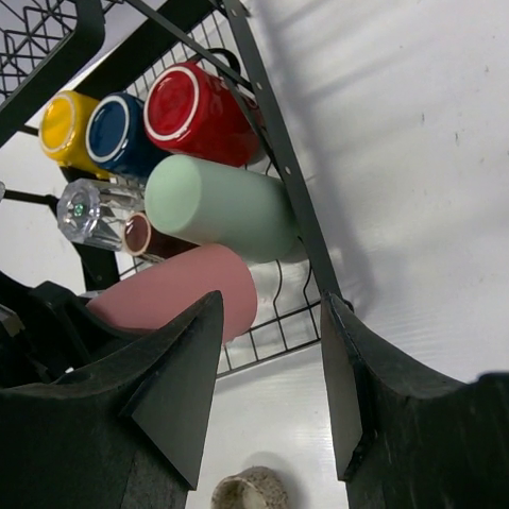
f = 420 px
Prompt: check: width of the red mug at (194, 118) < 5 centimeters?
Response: no

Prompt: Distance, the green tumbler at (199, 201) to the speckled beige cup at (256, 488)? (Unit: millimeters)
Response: 275 millimeters

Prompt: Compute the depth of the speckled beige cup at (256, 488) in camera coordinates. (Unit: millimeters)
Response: 389 millimeters

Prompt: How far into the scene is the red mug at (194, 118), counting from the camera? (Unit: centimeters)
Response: 36.6 centimeters

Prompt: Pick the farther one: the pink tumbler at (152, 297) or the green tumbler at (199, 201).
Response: the green tumbler

